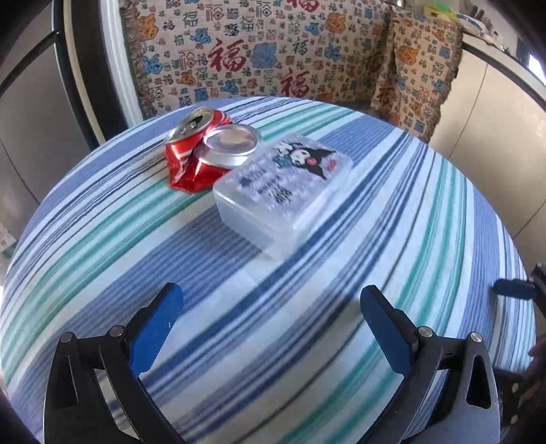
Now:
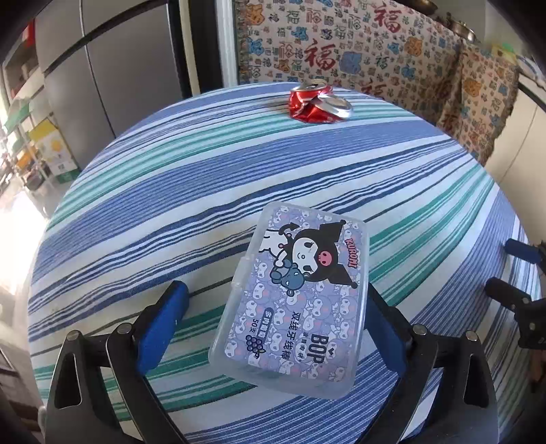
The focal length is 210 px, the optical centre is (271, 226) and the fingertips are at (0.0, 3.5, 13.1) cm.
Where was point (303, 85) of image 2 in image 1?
[180, 127]
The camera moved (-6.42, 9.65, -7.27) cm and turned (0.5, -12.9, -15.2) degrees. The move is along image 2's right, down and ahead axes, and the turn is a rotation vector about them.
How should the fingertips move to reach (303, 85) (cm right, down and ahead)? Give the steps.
Same point in image 1: (180, 127)
Lens distortion: too large to triangulate
Depth by eye: about 24.6 cm
Right of the camera: about 4.5 cm
Down from the camera: about -19.8 cm
Offset = (right, down, depth) - fingertips = (4.5, -19.8, 24.6) - (0.0, 3.5, 13.1) = (4.5, -23.3, 11.5) cm
Would the fingertips close on that exact spot? no
